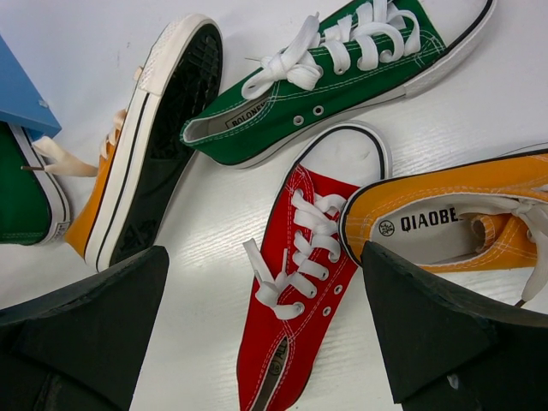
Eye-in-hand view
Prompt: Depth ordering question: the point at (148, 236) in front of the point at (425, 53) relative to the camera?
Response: No.

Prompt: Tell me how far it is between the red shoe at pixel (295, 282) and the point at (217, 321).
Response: 12.8 cm.

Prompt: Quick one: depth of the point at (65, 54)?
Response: 38.7 cm.

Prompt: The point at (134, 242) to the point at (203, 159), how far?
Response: 10.2 cm.

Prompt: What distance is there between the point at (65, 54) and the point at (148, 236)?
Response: 24.6 cm.

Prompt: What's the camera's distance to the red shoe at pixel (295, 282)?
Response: 23.4 cm.

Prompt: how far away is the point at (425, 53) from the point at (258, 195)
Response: 17.8 cm.

